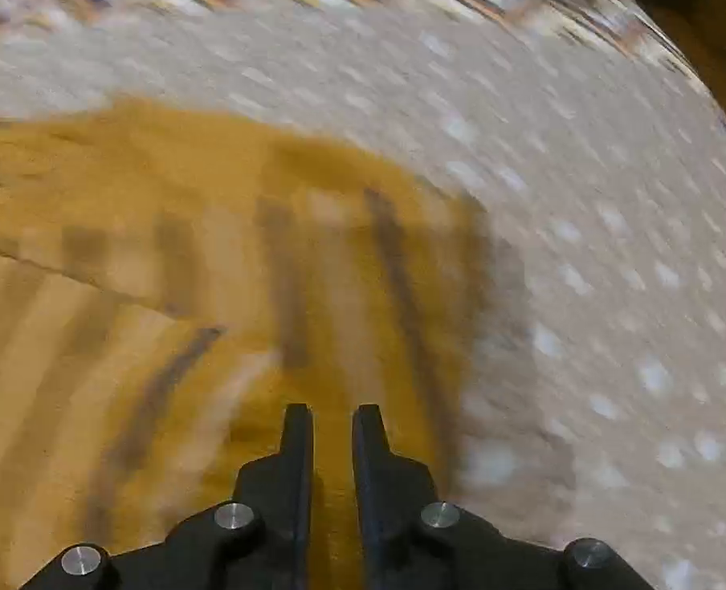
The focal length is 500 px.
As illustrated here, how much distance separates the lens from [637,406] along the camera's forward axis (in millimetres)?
190

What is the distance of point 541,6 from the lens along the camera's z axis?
40.5 centimetres

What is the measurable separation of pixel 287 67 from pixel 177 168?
0.135 m

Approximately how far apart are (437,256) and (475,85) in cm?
17.3

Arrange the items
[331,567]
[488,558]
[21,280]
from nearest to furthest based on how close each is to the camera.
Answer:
[488,558], [331,567], [21,280]

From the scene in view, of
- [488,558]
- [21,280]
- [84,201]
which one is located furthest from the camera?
[84,201]

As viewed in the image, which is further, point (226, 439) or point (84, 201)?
point (84, 201)

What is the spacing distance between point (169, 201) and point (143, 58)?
18.4 centimetres

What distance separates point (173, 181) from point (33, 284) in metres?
0.070

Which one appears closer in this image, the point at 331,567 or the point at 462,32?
the point at 331,567

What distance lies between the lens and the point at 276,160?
0.642 ft

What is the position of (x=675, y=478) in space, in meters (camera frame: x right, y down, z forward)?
(0.137, 0.079, 0.173)

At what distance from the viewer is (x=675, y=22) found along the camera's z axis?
5.869 feet

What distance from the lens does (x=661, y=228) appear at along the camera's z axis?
0.248m

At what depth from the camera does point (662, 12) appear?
72.03 inches

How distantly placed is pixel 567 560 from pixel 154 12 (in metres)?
0.427

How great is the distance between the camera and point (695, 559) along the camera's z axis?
0.502 ft

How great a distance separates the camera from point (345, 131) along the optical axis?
257 millimetres

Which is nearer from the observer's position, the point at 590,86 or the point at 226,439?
the point at 226,439

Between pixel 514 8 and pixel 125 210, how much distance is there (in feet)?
1.301

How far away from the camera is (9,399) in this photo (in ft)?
0.407

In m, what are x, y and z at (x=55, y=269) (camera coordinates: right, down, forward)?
(-0.111, -0.009, 0.154)

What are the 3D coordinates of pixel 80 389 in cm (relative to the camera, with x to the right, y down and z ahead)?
(-8.4, 2.9, 12.8)
